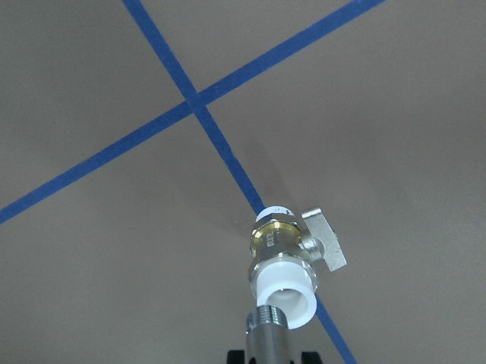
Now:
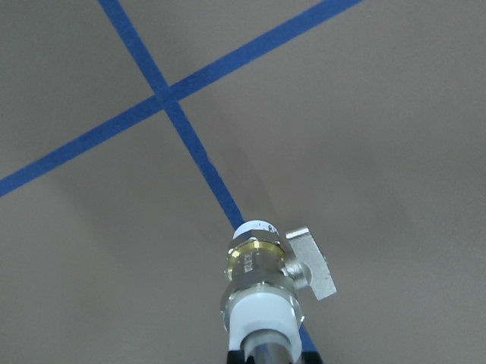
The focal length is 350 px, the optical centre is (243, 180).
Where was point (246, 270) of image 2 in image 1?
[268, 245]
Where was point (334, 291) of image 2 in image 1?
[345, 263]
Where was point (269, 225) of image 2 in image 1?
[286, 210]
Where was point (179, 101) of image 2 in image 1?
[207, 105]
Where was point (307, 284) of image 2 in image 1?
[321, 257]
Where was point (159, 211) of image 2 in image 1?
[190, 200]
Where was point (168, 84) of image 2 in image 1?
[197, 91]
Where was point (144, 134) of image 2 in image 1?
[177, 135]
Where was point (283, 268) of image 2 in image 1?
[300, 244]
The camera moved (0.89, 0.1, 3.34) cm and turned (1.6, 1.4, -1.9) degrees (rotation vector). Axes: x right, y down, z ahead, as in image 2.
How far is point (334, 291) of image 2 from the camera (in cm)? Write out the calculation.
In image 1: (345, 263)
Lens distortion: small
Without the rotation = (345, 263) rotated by (-1.6, -1.4, 1.9) degrees = (334, 276)
Shift in y = 276 - 291 = -15 px
Pixels from centre = 276 - 180 = 96 px
Depth = (focal length * move down - pixels from centre * move ahead) / shift = (350 * 0.1 - 96 * 3.34) / (-15) = (35 - 320.64) / (-15) = -285.64 / (-15) = 19.0 cm
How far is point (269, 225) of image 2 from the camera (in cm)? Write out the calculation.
In image 1: (286, 210)
Lens distortion: small
Without the rotation = (286, 210) rotated by (-1.6, -1.4, 1.9) degrees = (276, 221)
Shift in x = 276 - 269 = 7 px, too small to triangulate
Depth by eye ≈ 23.4 cm
